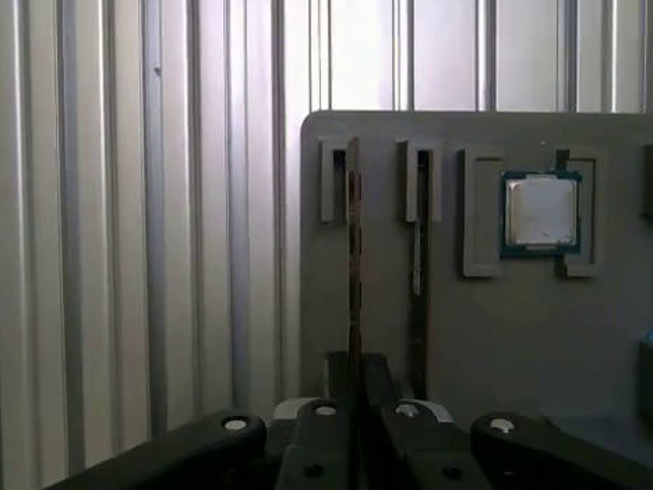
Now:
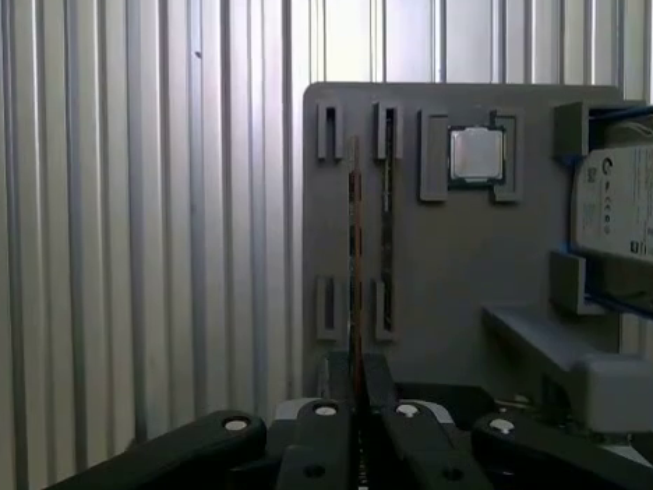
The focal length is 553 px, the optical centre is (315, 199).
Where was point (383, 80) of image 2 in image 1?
[409, 105]
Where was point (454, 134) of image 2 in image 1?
[510, 184]
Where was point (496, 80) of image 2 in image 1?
[562, 103]
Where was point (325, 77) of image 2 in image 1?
[331, 96]
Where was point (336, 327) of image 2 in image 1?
hidden
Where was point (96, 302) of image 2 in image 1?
[17, 408]
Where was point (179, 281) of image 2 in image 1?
[130, 380]
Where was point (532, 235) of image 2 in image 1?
[613, 319]
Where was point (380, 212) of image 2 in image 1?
[406, 290]
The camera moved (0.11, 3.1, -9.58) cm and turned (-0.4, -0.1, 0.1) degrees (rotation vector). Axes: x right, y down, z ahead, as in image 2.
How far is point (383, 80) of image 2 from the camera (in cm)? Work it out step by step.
In image 1: (409, 105)
Lens distortion: small
Without the rotation = (409, 105) rotated by (0.4, 0.1, -0.1) degrees = (410, 101)
Parallax in x = 410 - 383 = 27 px
Pixels from centre = 410 - 315 = 95 px
Depth = (focal length * move right - pixels from centre * move ahead) / parallax = (553 * 0.11 - 95 * (-9.58)) / 27 = (60.83 - (-910.1)) / 27 = 970.93 / 27 = 36.0 cm
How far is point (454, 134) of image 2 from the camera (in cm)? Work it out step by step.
In image 1: (510, 184)
Lens distortion: small
Without the rotation = (510, 184) rotated by (0.4, 0.1, -0.1) degrees = (511, 180)
Parallax in x = 511 - 454 = 57 px
Pixels from centre = 511 - 315 = 196 px
Depth = (focal length * move right - pixels from centre * move ahead) / parallax = (553 * 0.11 - 196 * (-9.58)) / 57 = (60.83 - (-1877.68)) / 57 = 1938.51 / 57 = 34.0 cm
